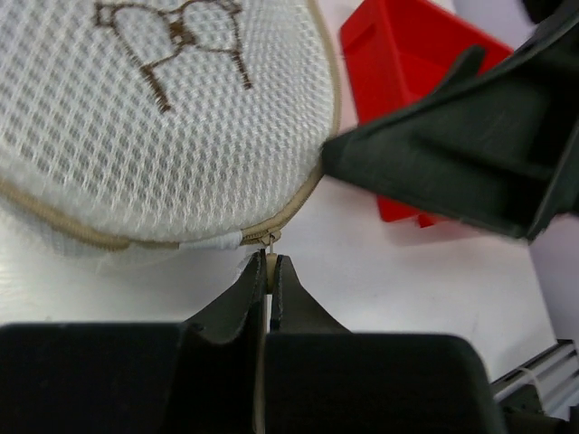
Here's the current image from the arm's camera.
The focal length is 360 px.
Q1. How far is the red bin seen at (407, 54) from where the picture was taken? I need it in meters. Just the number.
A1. 0.530

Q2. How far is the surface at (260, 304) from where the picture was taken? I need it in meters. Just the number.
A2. 0.093

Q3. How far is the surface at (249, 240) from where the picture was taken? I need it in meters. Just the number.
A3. 0.128

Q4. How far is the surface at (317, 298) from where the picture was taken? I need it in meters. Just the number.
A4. 0.330

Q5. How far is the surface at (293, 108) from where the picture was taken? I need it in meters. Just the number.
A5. 0.143

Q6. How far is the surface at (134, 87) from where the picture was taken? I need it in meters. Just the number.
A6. 0.109

